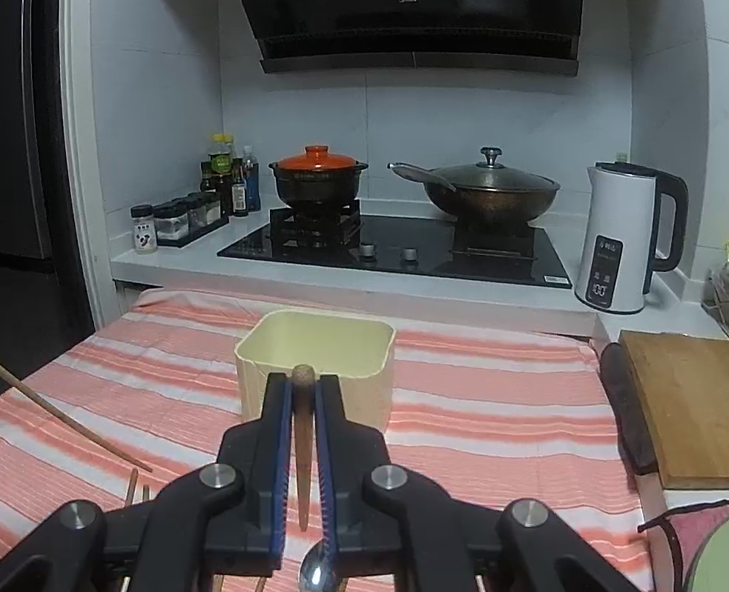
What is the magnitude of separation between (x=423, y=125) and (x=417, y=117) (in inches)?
1.18

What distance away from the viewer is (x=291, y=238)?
1059mm

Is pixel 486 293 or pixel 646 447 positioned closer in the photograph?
pixel 646 447

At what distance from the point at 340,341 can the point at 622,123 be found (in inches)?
42.11

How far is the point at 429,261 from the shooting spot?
0.948 m

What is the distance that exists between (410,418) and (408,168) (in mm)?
413

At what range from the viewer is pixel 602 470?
17.65 inches

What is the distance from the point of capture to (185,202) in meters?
1.072

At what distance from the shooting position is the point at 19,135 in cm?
82.5

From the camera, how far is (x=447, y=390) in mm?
618

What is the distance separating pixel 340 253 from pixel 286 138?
56.3cm

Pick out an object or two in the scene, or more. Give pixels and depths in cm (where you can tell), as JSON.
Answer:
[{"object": "metal spoon", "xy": [320, 576]}, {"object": "white kettle", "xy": [624, 238], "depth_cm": 66.6}, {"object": "cream square container", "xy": [368, 390], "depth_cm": 45.0}, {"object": "wooden cutting board", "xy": [701, 405]}]

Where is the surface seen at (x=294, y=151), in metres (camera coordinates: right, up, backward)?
(-0.210, 0.447, -1.350)

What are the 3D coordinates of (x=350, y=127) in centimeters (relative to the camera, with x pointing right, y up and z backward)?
(-3.4, 49.5, -128.4)

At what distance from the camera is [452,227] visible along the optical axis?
1193mm

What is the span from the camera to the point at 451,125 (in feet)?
3.982

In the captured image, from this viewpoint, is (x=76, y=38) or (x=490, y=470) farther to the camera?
(x=76, y=38)

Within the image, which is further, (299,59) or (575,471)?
(299,59)
